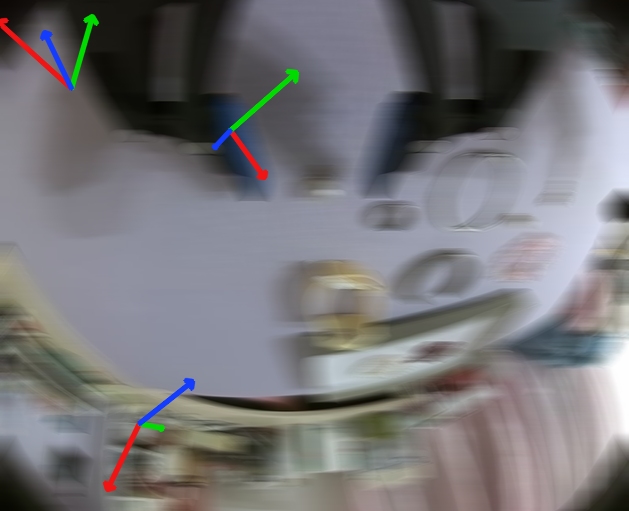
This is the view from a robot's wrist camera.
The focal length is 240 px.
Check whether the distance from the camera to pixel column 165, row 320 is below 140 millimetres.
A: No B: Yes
A
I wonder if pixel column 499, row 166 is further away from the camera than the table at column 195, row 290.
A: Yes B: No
B
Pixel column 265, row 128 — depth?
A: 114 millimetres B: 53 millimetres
A
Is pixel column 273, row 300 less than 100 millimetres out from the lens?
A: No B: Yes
A
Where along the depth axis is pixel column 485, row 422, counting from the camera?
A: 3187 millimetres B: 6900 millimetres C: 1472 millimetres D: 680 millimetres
D
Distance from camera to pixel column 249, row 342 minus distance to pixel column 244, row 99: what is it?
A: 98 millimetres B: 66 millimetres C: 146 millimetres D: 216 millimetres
C
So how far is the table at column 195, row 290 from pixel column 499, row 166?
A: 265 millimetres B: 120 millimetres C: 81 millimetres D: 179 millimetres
A
